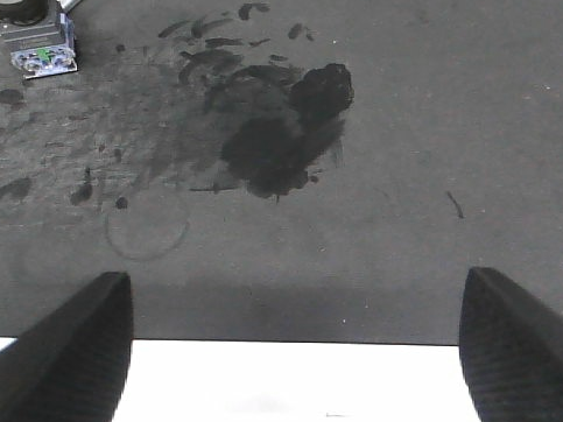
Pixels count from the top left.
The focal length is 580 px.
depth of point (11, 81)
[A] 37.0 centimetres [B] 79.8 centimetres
A
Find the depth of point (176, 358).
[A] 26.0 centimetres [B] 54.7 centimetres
A
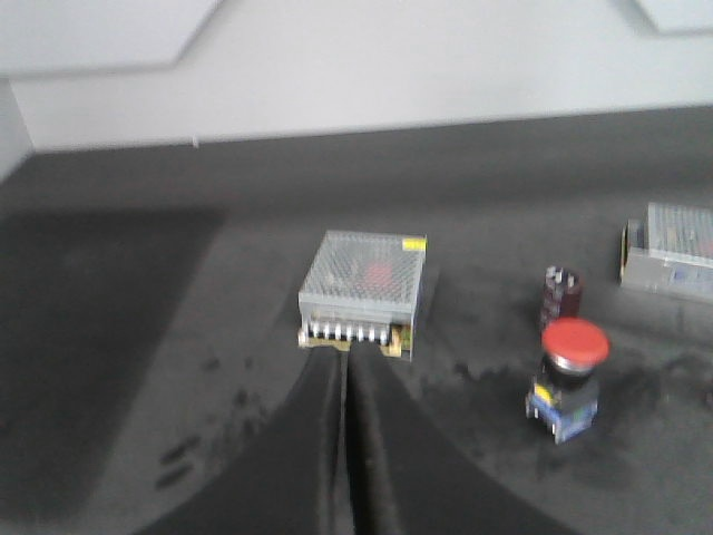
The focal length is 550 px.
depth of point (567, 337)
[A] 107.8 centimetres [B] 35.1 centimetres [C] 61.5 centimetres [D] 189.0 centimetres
B
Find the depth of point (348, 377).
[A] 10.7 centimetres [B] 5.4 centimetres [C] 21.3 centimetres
A
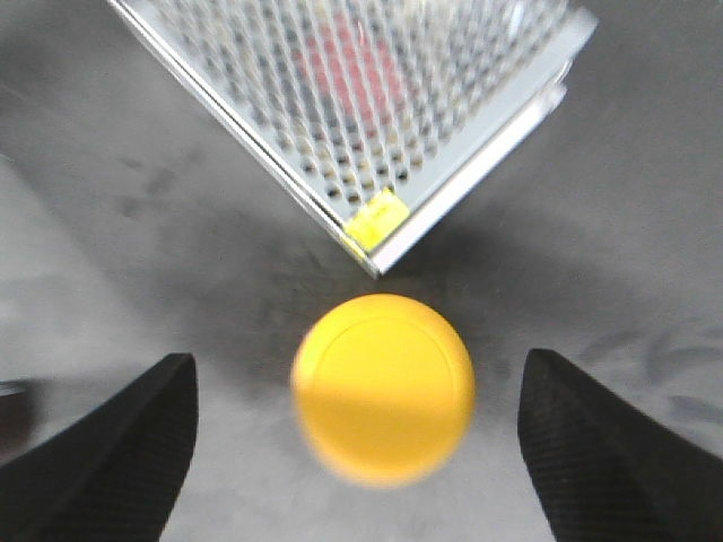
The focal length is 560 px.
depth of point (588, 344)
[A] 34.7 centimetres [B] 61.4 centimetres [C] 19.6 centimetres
C
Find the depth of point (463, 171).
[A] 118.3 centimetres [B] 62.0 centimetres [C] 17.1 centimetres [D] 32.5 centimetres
C
